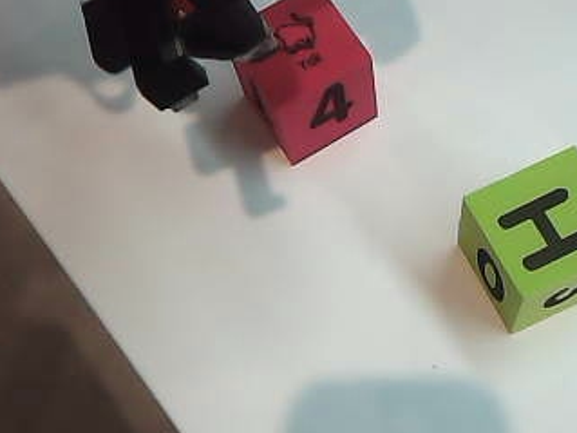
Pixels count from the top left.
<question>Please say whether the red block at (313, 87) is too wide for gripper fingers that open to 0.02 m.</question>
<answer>Yes.</answer>
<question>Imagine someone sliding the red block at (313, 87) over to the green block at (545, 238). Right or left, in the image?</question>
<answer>Right.</answer>
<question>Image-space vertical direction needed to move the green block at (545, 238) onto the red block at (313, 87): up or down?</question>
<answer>Up.</answer>
